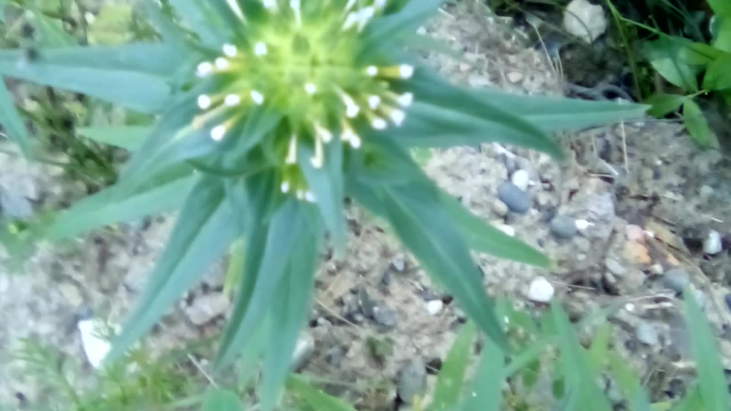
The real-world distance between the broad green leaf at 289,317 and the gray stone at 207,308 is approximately 5.7 inches.
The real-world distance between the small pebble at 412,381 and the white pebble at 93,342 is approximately 5.6 inches.
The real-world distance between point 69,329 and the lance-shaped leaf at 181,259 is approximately 6.4 inches.
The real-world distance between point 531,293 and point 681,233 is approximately 3.6 inches.
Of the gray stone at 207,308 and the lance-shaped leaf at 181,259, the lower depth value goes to the lance-shaped leaf.
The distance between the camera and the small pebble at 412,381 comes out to 20.0 inches.
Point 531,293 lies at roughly 20.8 inches from the camera.
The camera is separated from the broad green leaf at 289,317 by 14.4 inches.
